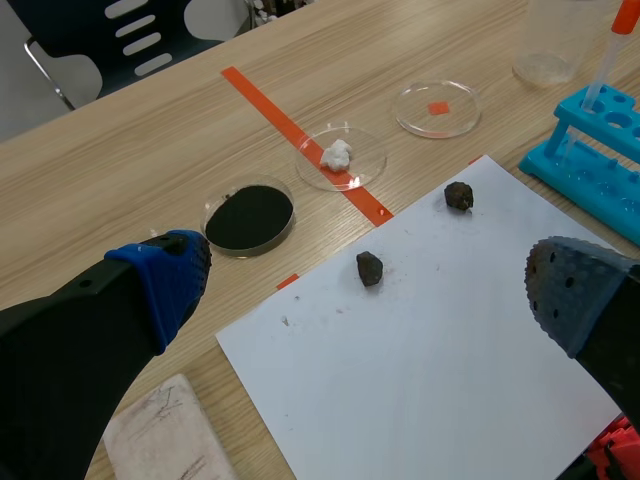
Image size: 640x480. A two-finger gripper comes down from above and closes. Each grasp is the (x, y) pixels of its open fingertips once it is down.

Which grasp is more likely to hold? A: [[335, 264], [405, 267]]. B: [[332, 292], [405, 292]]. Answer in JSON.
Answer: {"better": "A", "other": "slips"}

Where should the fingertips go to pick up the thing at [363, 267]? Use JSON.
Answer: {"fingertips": [[344, 272], [395, 269]]}

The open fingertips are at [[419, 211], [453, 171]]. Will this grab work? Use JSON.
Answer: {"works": false, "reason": "slips"}

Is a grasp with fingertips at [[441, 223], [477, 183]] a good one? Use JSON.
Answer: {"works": true}

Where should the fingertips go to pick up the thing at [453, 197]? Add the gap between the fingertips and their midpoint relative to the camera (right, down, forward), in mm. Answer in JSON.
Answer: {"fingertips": [[431, 179], [488, 220]], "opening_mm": 65, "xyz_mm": [120, -43, 349]}

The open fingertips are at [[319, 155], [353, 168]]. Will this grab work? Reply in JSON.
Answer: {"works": true}

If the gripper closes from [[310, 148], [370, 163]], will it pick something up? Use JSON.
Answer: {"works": true}

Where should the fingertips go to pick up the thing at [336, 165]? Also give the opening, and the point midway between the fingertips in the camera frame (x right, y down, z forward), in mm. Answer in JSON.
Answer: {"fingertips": [[319, 151], [359, 166]], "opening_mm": 47, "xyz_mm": [15, -89, 394]}

